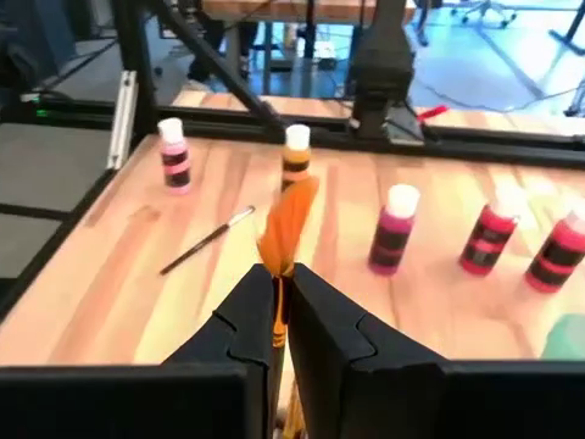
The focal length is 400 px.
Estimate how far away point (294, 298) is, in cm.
9.1
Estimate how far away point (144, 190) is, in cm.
54.4
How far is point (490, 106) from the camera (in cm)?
256.3
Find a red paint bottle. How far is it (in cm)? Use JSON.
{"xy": [399, 212], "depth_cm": 37.3}
